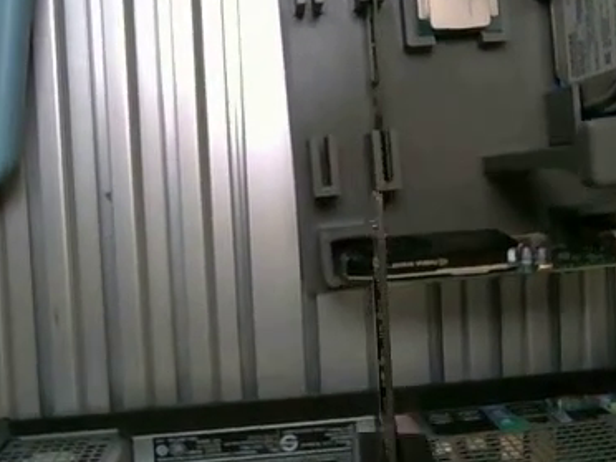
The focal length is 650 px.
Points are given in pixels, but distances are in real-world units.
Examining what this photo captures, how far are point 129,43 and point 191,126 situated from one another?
0.201 feet

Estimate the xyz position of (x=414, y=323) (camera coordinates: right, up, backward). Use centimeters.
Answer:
(6.8, -5.8, -41.3)

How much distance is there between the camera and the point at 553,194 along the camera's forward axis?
405mm

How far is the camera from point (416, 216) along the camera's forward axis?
1.312 feet

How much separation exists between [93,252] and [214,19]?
0.158 m

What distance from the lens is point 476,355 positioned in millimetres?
417

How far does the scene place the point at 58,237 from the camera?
1.289 ft

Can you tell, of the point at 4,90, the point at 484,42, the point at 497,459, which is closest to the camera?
the point at 497,459

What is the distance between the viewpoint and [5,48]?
1.151 feet

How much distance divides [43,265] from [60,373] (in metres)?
0.065

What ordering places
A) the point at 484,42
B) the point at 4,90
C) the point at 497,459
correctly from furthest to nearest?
the point at 484,42 → the point at 4,90 → the point at 497,459

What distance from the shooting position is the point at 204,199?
15.74 inches

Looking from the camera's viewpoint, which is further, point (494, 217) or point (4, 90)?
point (494, 217)

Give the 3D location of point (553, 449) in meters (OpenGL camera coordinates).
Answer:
(0.127, -0.113, -0.333)

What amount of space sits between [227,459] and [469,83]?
10.63 inches

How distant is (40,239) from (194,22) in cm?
15.9

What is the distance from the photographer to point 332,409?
39.5 centimetres

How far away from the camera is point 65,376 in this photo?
39.8cm

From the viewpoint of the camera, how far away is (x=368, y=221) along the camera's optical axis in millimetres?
398

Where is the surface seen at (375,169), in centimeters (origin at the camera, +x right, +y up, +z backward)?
(3.9, 3.6, -37.8)

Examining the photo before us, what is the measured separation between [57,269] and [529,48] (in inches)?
12.56

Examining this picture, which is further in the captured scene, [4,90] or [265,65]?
[265,65]
